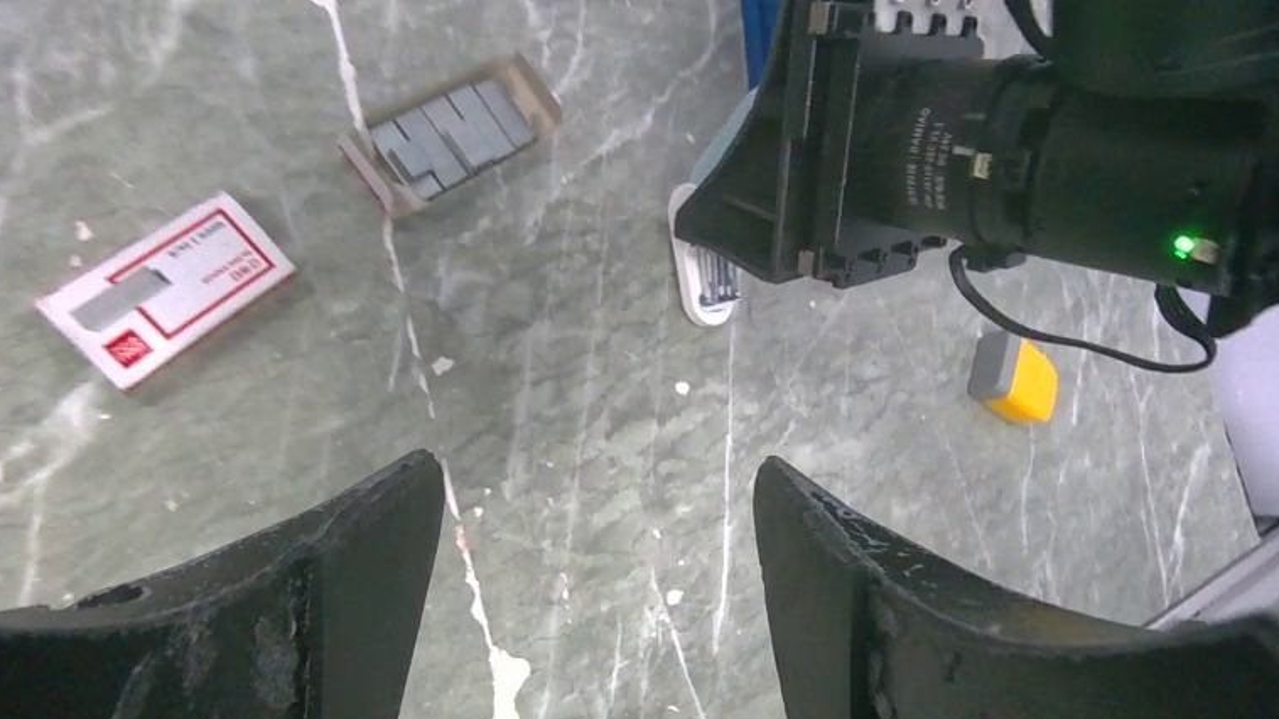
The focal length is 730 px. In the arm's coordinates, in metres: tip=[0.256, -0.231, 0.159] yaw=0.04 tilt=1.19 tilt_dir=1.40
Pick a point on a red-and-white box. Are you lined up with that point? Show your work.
Red-and-white box: pixel (134, 311)
Where the gripper would land if it went straight down: (425, 514)
Gap right in the image ≈ -0.103 m
Gap up in the image ≈ 0.060 m
Image right, in the arm's axes = (cos(yaw), sin(yaw)) = (cos(0.04), sin(0.04)) = (0.999, 0.040)
Image up, in the arm's axes = (-sin(yaw), cos(yaw)) = (-0.040, 0.999)
Move = gap right * image right + gap up * image up = -0.103 * (0.999, 0.040) + 0.060 * (-0.040, 0.999) = (-0.105, 0.056) m
Goal = tip + move = (0.256, -0.231) + (-0.105, 0.056) = (0.151, -0.175) m
Length of the move = sqrt((-0.105)^2 + 0.056^2) = 0.119 m
Lined up (within 0.02 m)? 0.119 >= 0.02, so no
